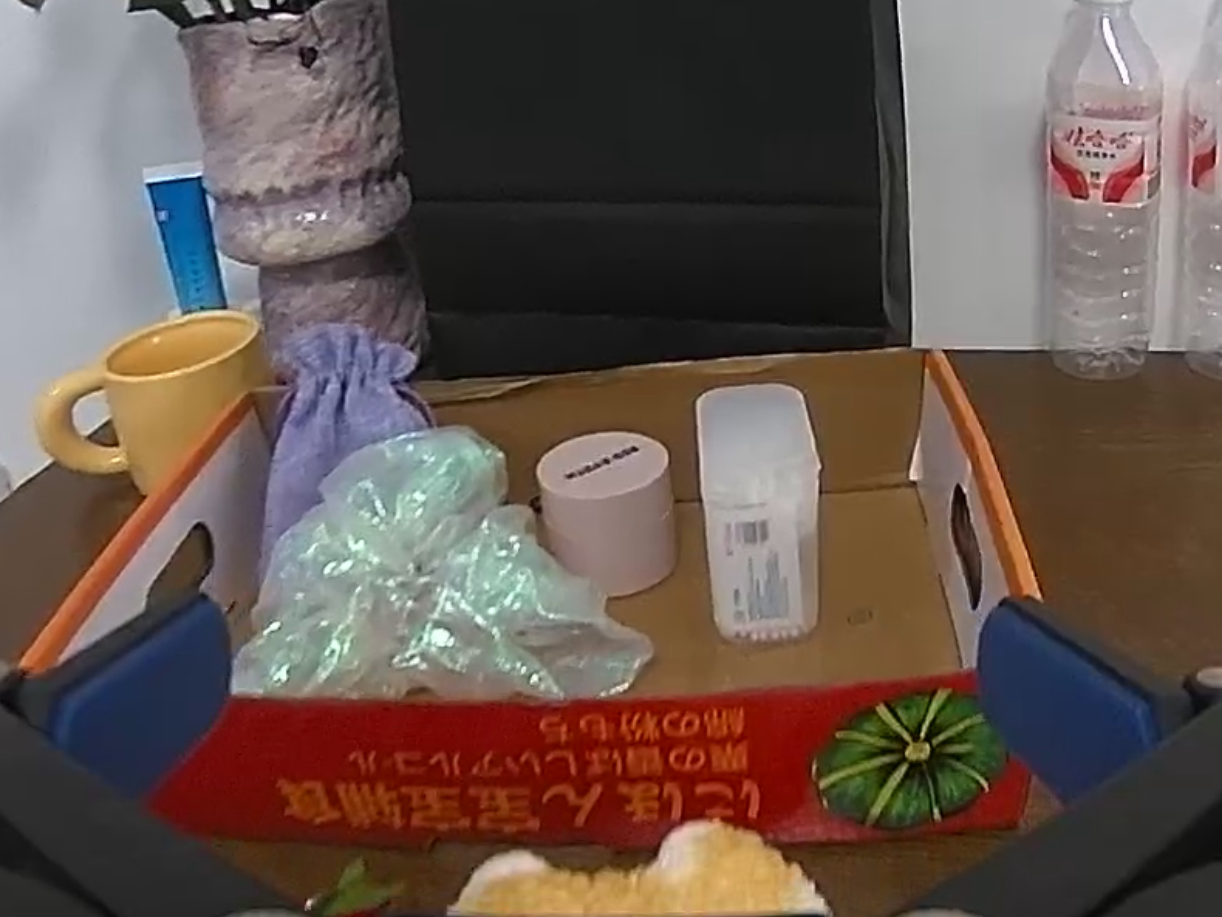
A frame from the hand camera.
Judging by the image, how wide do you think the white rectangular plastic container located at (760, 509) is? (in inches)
approx. 1.6 inches
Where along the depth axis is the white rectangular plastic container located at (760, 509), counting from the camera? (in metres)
approx. 0.406 metres
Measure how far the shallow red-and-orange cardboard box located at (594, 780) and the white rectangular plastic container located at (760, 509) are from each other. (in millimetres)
approx. 122 millimetres
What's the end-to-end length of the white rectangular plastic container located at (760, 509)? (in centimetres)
approx. 10.0 centimetres
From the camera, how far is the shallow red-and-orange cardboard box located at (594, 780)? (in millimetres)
approx. 325 millimetres
